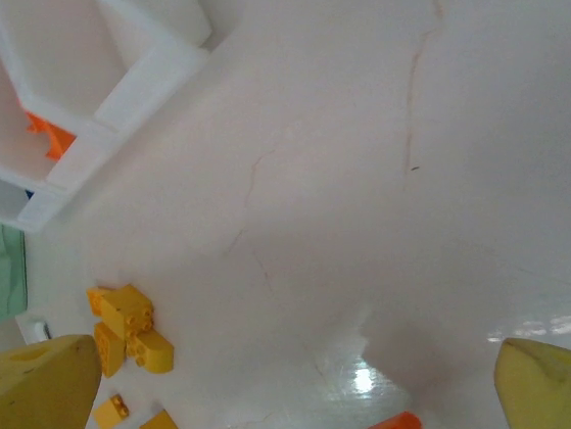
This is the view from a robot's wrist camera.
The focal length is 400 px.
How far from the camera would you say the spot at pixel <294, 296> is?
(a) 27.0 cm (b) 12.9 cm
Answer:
a
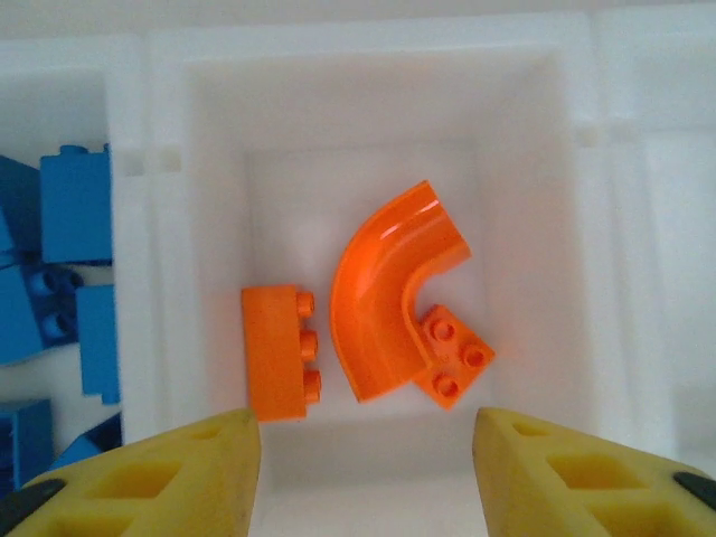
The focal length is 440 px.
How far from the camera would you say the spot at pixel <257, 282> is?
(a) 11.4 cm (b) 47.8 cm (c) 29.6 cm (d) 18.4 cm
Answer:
d
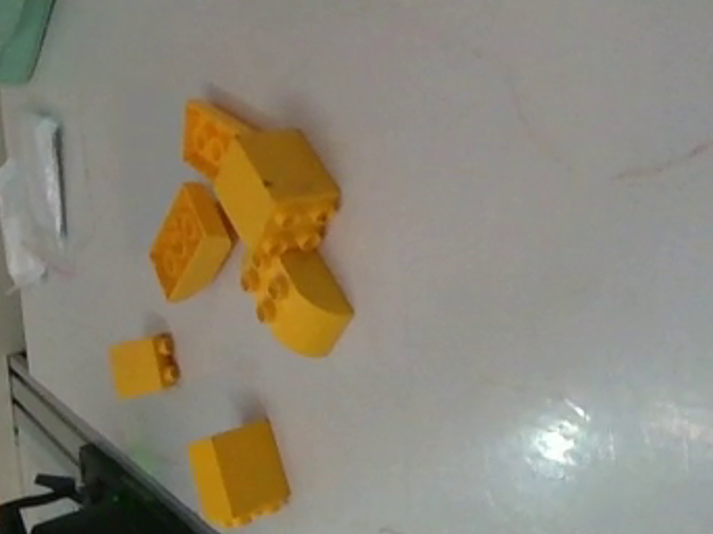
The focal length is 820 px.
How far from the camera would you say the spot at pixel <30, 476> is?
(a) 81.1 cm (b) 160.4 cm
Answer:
a
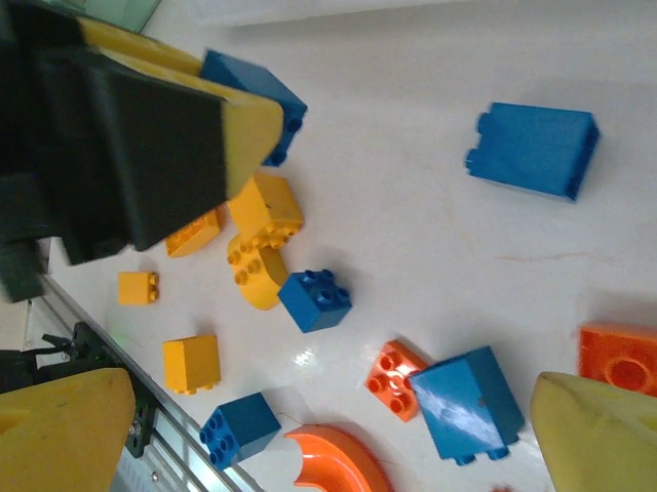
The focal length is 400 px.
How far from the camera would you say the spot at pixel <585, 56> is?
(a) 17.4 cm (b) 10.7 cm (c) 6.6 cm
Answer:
a
